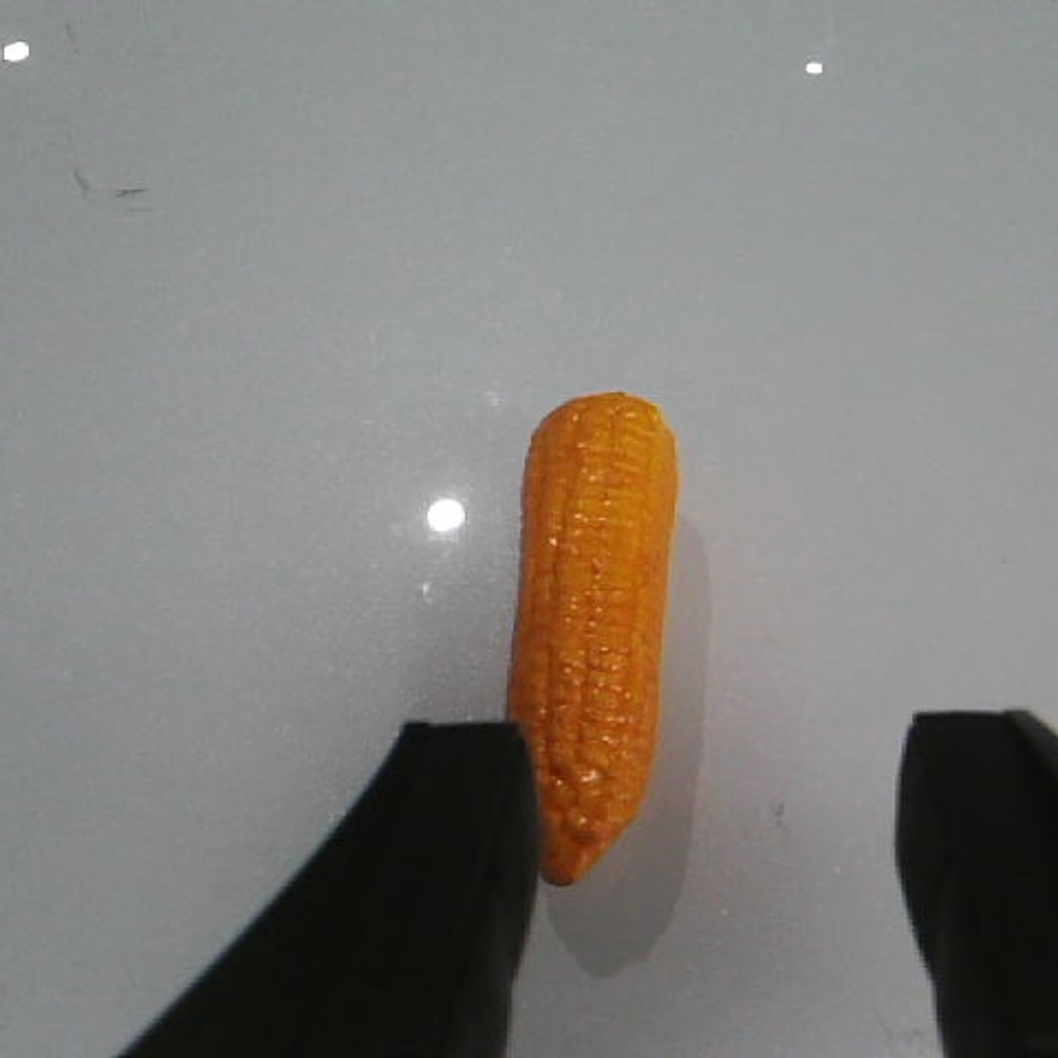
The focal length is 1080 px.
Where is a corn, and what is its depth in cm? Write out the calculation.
Position in the image: (602, 474)
Opposite edges: (572, 881), (606, 395)
Size in pixels = sqrt((606 - 572)**2 + (881 - 395)**2) = 487 px
Physical size ~ 13.2 cm
Depth = focal length * physical size / size in pixels = 1080 * 13.2 / 487 = 29.3 cm
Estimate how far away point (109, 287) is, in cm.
38.8
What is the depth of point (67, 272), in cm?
39.2
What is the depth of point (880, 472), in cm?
35.1
